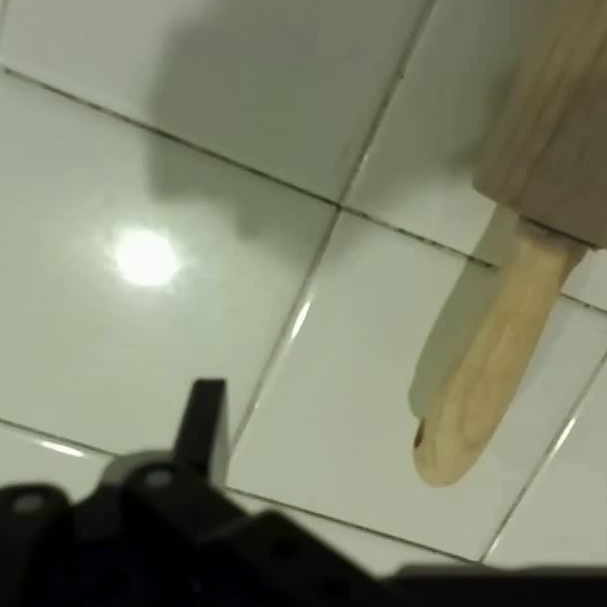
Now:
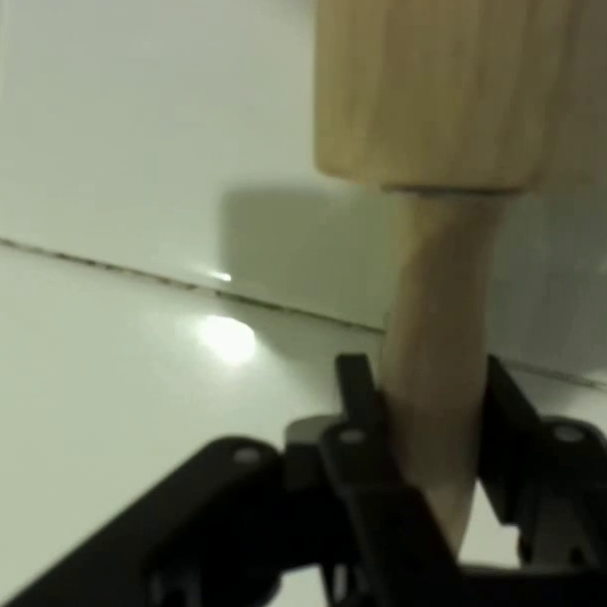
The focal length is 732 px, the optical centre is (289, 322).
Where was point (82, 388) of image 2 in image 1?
[387, 329]
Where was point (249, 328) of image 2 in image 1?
hidden
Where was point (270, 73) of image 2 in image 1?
hidden
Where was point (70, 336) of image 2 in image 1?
[390, 290]
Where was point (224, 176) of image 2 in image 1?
hidden
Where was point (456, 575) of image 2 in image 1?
on the gripper
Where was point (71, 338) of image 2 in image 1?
[390, 292]
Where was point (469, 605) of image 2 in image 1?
on the gripper
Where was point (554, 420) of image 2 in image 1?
on the gripper
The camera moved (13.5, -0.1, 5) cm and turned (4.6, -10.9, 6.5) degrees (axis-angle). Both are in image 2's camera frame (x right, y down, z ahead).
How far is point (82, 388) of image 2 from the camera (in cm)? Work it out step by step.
In image 1: (387, 329)
Lens distortion: small
Without the rotation = (387, 329) rotated by (-4.6, 10.9, -6.5) degrees = (538, 370)
Disparity in x = 538 − 82 = 456 px
Pixels from centre = 538 − 289 = 249 px
Depth = (focal length × move right − pixels from centre × move ahead) / disparity = (732 × 13.5 − 249 × 5) / 456 = (9882 − 1245) / 456 = 8637 / 456 = 18.9 cm
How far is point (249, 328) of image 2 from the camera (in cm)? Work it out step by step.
In image 1: hidden, so can't triangulate
Depth by eye ≈ 18.2 cm
